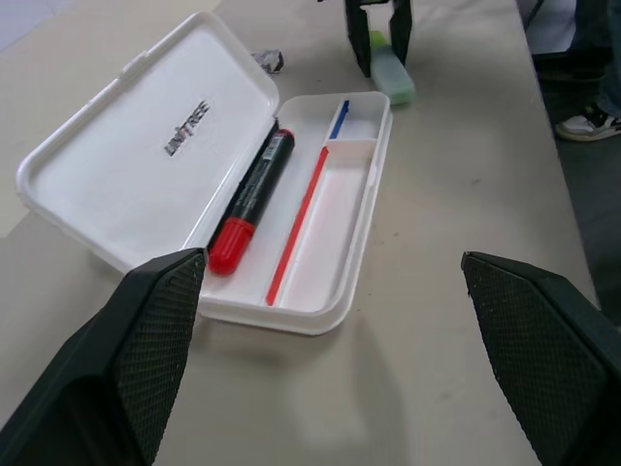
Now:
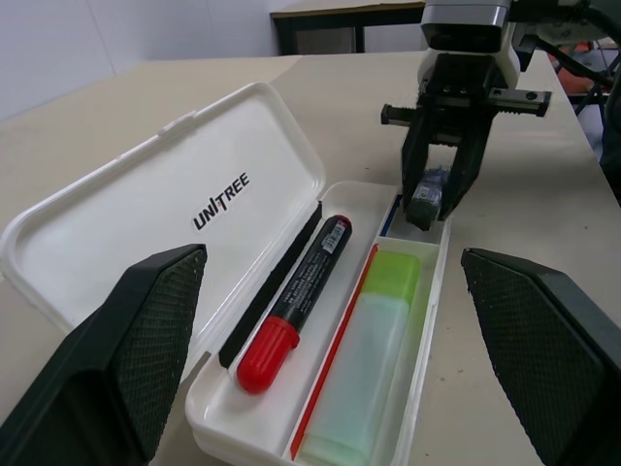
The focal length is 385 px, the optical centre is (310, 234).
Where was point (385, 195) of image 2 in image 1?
[332, 104]
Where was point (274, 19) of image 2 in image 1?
out of view
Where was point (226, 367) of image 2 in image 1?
hidden
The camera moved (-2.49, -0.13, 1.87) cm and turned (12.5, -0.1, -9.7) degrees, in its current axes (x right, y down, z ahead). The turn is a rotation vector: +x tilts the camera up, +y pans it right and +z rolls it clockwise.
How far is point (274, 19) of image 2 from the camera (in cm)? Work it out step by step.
In image 1: out of view, so can't triangulate
Depth by eye ≈ 107.7 cm
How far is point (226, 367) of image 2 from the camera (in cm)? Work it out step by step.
In image 1: hidden, so can't triangulate
Depth by eye ≈ 18.6 cm
